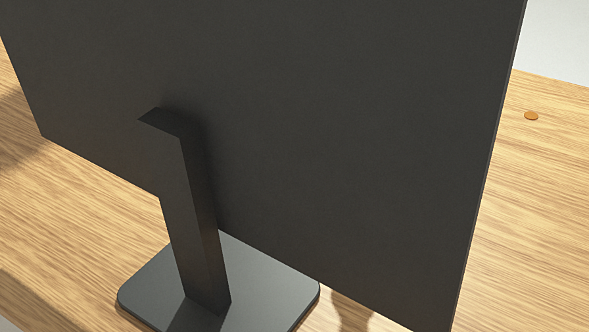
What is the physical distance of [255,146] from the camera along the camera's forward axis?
1.618 feet

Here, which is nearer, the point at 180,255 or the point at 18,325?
the point at 180,255

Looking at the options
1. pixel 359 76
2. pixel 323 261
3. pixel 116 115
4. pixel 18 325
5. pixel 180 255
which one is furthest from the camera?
pixel 18 325

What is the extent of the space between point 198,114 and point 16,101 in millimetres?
728

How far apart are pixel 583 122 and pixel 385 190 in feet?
2.234

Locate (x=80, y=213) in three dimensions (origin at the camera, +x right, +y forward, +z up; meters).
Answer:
(-0.318, 0.843, -0.071)

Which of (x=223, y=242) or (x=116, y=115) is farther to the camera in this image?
(x=223, y=242)

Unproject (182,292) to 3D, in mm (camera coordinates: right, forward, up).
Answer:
(-141, 712, -159)

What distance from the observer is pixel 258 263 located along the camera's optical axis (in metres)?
0.743

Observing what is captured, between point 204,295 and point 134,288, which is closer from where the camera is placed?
point 204,295

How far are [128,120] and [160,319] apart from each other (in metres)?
0.247

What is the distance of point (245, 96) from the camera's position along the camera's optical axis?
0.463 m

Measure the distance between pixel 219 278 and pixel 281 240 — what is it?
0.136 m

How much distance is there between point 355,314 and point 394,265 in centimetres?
23.7

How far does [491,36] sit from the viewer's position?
31.0 cm

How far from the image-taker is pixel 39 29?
1.976ft

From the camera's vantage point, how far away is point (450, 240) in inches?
16.40

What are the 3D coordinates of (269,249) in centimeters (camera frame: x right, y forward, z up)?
(-2.6, 57.7, -8.4)

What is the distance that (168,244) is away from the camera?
0.775 metres

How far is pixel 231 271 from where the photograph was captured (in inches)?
28.94

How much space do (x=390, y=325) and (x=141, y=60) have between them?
412 mm

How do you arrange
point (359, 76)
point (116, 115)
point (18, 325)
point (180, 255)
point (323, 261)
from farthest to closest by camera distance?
point (18, 325) → point (180, 255) → point (116, 115) → point (323, 261) → point (359, 76)

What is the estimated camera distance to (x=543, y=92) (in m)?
1.031
